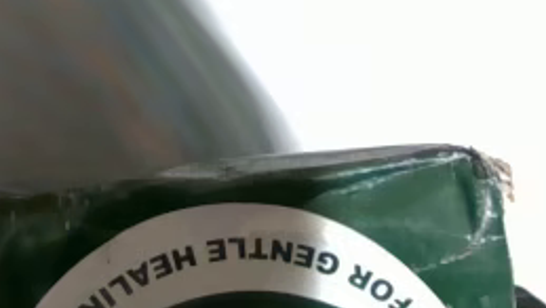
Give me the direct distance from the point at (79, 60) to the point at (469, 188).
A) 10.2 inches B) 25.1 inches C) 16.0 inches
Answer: A)
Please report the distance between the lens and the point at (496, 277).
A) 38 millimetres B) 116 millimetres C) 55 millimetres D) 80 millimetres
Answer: D)
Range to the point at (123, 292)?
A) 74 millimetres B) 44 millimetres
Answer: A)
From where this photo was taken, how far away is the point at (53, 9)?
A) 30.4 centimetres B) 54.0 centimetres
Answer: A)
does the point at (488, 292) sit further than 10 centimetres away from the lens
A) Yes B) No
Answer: B)
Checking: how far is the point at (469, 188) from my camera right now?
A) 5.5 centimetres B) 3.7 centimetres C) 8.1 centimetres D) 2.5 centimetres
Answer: C)
